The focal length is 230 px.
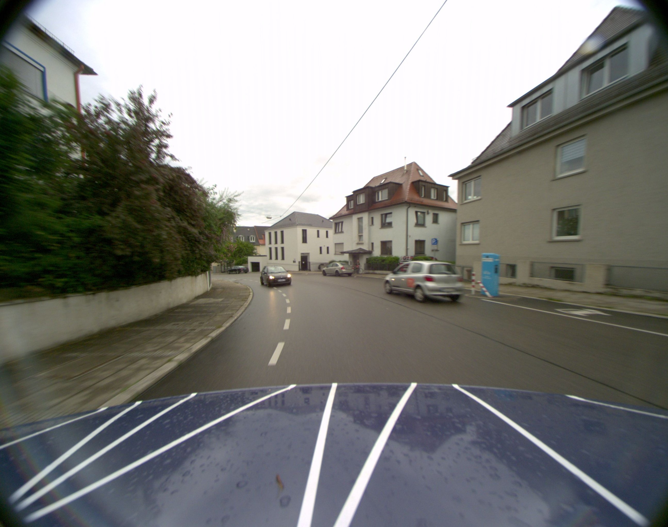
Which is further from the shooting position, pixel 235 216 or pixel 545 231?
pixel 545 231

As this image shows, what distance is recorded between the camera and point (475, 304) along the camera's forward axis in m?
7.58

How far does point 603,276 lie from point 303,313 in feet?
37.7

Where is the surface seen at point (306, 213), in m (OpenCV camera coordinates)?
(-5.57, -10.34, 45.88)

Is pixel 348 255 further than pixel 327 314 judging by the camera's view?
Yes

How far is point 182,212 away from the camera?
6.63 m

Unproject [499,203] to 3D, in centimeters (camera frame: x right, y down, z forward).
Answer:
(1007, -384, 1440)

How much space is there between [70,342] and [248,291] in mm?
10201

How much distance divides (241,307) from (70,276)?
16.6 feet

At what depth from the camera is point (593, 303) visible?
806 cm

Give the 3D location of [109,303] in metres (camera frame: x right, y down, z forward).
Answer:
(-5.27, 0.87, 5.46)

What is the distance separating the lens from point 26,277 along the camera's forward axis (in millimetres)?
3944

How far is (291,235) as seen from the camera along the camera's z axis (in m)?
39.9

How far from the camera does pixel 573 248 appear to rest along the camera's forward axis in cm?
1069

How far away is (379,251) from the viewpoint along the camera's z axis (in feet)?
88.1

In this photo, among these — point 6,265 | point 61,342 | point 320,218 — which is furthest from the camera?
point 320,218

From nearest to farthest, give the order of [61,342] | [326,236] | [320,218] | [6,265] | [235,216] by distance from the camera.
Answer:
[6,265]
[61,342]
[235,216]
[326,236]
[320,218]

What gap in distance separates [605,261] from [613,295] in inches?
66.1

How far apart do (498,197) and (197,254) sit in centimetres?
1647

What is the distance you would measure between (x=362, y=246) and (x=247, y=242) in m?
33.7

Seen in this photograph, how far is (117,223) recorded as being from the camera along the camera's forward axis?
4.55 metres

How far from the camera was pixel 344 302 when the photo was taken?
30.6ft

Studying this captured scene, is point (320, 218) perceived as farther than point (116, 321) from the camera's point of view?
Yes
